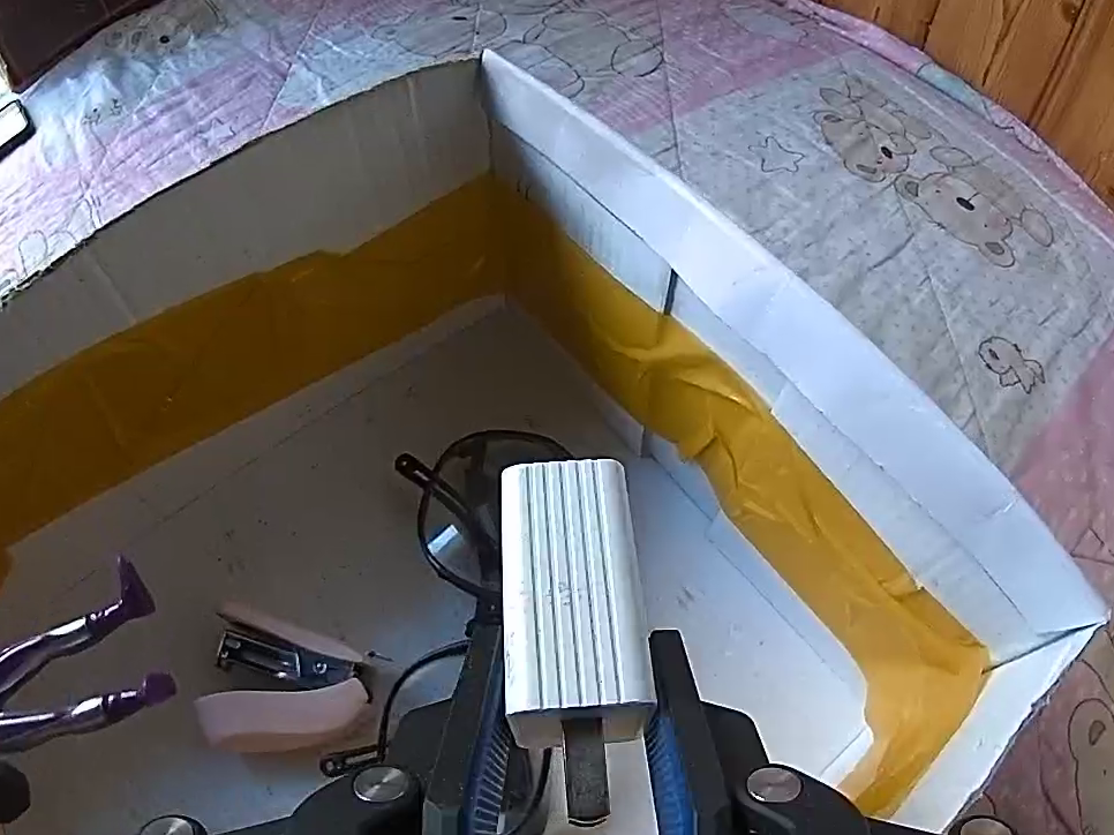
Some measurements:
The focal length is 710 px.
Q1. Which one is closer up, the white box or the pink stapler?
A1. white box

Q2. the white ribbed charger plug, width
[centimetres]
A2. 2.1

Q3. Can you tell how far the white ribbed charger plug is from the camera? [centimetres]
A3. 10.6

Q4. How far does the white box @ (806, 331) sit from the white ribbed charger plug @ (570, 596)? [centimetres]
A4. 8.1

